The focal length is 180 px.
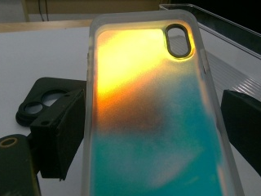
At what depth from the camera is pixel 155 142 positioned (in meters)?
0.08

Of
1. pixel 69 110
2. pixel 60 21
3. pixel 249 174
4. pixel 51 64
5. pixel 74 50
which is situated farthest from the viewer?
pixel 60 21

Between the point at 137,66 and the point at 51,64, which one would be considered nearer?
the point at 137,66

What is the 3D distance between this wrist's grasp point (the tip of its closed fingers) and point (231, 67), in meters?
0.31

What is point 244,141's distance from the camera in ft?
0.25

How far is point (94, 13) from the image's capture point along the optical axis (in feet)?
5.24

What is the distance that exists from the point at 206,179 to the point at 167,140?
22 mm

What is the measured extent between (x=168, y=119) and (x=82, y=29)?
1.188ft

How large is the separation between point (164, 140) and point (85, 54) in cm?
26.6

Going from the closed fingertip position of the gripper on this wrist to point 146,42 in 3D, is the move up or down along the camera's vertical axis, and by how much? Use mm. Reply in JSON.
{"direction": "up", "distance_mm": 35}

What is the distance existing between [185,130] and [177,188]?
25mm

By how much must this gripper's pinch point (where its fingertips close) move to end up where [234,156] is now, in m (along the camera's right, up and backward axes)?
(0.103, -0.063, -0.081)

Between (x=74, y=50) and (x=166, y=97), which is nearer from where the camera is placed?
(x=166, y=97)

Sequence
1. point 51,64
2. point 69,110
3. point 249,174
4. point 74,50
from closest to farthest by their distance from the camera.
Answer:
point 69,110, point 249,174, point 51,64, point 74,50

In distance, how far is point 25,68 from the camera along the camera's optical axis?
0.26 m

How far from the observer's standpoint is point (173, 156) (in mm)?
77

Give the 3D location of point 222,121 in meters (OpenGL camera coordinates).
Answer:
(0.044, -0.011, -0.082)

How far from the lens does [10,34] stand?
0.33 meters

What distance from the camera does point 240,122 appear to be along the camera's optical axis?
7.7 centimetres

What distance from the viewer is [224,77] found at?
31.2cm

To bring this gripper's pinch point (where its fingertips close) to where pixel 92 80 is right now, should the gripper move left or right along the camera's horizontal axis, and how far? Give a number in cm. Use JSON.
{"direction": "left", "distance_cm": 3.3}

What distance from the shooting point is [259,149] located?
69 millimetres

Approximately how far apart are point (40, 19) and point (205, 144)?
1.69 meters

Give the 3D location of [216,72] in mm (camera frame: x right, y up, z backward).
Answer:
(159, 47, -322)

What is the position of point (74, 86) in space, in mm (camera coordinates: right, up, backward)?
(-72, 15, -229)

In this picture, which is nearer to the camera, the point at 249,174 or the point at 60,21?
the point at 249,174
